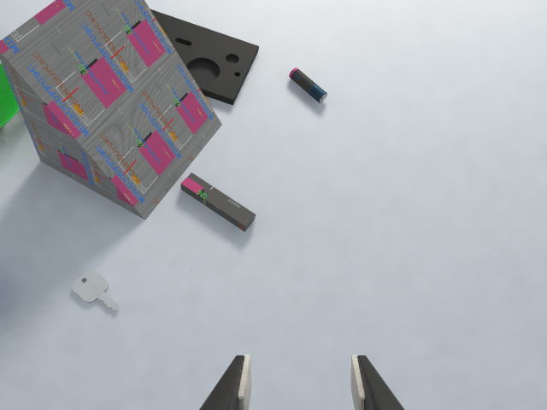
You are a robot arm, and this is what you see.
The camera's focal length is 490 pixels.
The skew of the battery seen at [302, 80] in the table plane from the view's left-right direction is 45°.
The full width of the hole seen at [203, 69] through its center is 0.038 m.
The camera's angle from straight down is 32°.
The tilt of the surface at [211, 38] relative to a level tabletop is 0°.
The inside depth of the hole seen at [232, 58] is 0.005 m.
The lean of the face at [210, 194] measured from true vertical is 90°.
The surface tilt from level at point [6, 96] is 50°.
